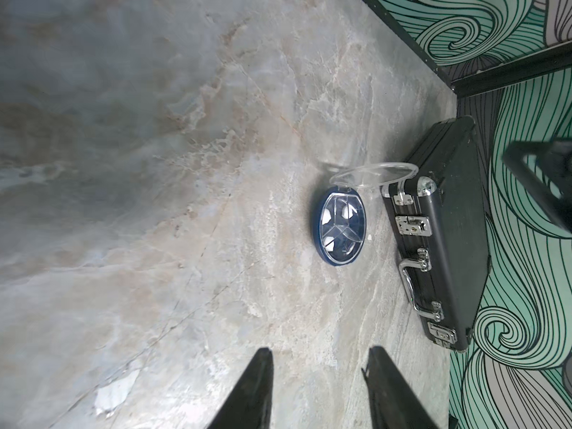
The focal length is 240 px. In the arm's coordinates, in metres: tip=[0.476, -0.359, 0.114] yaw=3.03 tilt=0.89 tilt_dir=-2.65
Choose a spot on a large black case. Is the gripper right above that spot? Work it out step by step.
Large black case: at (435, 206)
Spot straight below the gripper: (215, 293)
Offset right in the picture ≈ 0.227 m
Offset up in the picture ≈ 0.060 m
Picture right, in the arm's axes = (cos(yaw), sin(yaw)) = (cos(3.03), sin(3.03)) = (-0.994, 0.111)
Picture up, in the arm's axes = (-sin(yaw), cos(yaw)) = (-0.111, -0.994)
Move = offset right * picture right + offset up * picture up = 0.227 * (-0.994, 0.111) + 0.060 * (-0.111, -0.994) = (-0.232, -0.034) m
Goal = tip + move = (0.476, -0.359) + (-0.232, -0.034) = (0.244, -0.393) m
Length of the move = sqrt((-0.232)^2 + (-0.034)^2) = 0.234 m
Lined up (within 0.02 m)? 0.234 >= 0.02, so no
